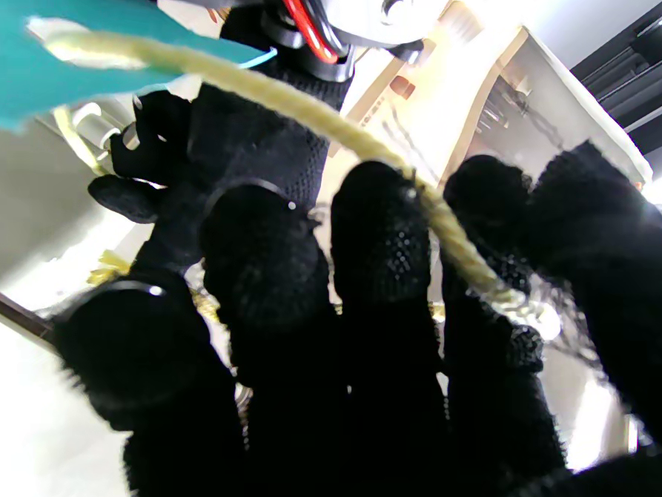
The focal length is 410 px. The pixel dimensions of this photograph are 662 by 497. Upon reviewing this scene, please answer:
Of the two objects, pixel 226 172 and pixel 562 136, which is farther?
pixel 562 136

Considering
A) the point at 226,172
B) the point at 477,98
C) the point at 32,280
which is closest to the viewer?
the point at 226,172

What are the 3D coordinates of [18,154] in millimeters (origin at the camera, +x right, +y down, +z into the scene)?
(-167, -50, 228)

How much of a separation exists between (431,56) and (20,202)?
29.93 inches

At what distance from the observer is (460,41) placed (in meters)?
0.85

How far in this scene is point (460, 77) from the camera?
0.81m

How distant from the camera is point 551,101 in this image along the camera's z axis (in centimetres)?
93.0

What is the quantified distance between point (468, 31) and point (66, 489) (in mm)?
997

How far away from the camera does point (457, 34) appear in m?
0.85

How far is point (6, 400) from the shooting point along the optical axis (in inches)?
14.70

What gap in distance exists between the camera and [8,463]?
36.3 centimetres

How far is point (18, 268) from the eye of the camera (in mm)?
227

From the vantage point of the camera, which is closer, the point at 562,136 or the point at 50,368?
the point at 50,368

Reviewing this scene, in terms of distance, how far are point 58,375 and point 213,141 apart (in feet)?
1.14

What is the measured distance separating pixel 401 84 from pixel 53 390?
2.185ft

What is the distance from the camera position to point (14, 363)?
0.38 metres

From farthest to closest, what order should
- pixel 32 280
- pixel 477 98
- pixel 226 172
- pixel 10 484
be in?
pixel 477 98 > pixel 10 484 > pixel 32 280 > pixel 226 172

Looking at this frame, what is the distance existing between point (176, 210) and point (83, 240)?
0.14 meters

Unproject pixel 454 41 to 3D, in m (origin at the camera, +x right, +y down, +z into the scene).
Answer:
(0.259, -0.432, 0.838)

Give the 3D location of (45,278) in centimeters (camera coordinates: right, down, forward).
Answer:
(-17.5, 1.9, 26.1)

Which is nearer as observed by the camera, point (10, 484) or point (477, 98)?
point (10, 484)

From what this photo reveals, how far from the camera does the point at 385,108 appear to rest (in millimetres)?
679

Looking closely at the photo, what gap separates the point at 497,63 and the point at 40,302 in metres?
0.95
